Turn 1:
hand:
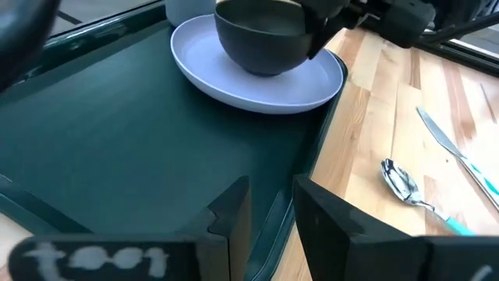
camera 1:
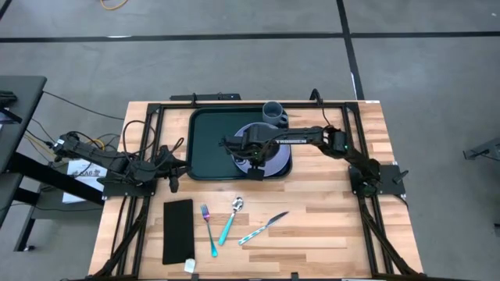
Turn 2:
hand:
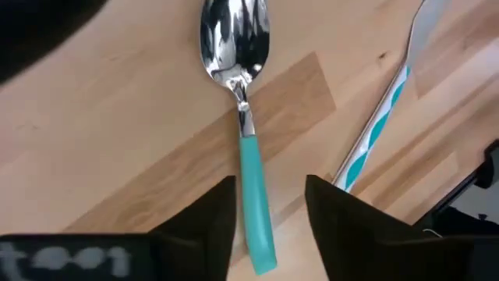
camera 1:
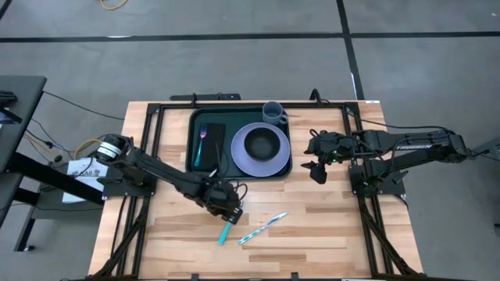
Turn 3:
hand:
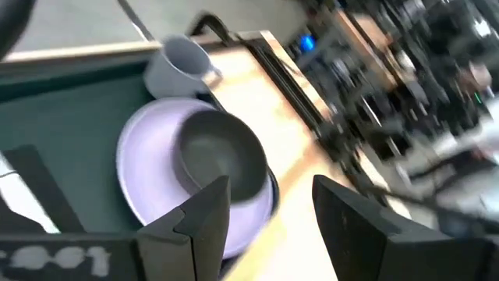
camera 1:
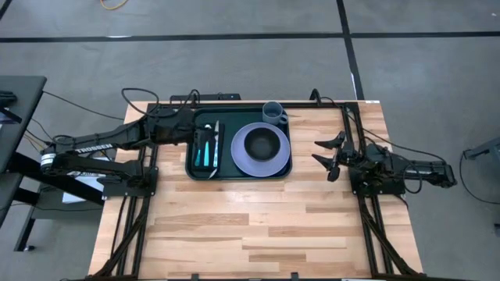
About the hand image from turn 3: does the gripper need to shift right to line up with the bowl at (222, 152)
Nope
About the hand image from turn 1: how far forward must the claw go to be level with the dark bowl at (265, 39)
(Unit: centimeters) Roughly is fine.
Approx. 21 centimeters
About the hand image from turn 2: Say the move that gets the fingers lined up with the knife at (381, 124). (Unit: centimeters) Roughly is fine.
Right by 9 centimeters, up by 0 centimeters
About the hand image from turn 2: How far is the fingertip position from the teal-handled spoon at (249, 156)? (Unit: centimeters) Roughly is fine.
Approx. 5 centimeters
